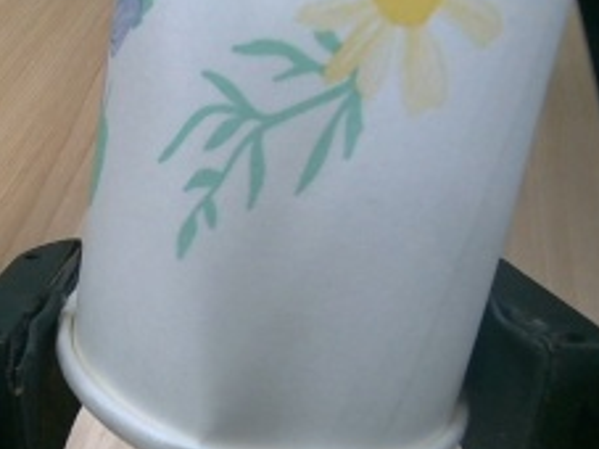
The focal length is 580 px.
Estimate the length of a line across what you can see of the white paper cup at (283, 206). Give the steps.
Actual size ≈ 4.7 cm
Edge pixels: (99, 173), (502, 245)
Size in pixels = √((502 - 99)² + (245 - 173)²) = 409 px
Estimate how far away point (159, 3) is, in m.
0.055
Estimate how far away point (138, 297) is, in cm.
6.6
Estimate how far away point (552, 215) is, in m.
0.227
